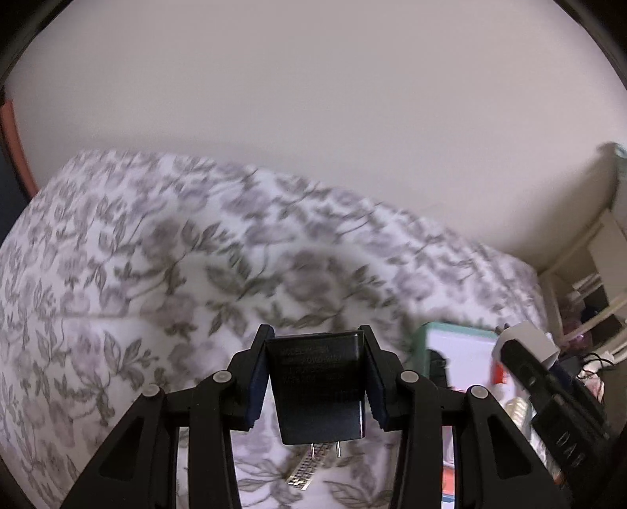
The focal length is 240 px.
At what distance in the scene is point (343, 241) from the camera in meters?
0.338

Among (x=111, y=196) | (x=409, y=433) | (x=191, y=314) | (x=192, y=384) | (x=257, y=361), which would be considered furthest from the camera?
(x=111, y=196)

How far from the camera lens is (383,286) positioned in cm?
30.5

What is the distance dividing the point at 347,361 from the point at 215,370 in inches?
7.08

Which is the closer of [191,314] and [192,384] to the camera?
[192,384]

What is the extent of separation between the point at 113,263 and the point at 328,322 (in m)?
0.299

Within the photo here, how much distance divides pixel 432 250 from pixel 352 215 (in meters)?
0.146

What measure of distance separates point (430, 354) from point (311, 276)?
0.172 m

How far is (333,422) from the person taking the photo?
87mm

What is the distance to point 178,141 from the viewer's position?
1.281 feet

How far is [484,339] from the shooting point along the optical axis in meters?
0.273

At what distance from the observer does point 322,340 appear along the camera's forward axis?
94 mm

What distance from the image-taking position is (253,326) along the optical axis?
0.247m

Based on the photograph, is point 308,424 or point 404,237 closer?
point 308,424

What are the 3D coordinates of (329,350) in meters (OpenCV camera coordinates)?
(0.007, 0.039, 0.093)

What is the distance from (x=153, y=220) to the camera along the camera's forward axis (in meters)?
0.303

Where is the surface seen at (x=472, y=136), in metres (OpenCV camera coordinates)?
(0.253, -0.194, 0.294)

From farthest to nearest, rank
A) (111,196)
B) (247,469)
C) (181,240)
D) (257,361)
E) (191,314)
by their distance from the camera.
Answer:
(111,196) > (181,240) > (191,314) > (247,469) > (257,361)

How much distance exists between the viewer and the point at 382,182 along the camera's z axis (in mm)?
395

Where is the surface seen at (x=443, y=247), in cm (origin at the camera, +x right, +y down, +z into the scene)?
(22.2, -1.5, 37.5)

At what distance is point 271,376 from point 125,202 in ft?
1.304

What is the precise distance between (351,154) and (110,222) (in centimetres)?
40.9

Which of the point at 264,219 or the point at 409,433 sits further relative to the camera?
the point at 264,219
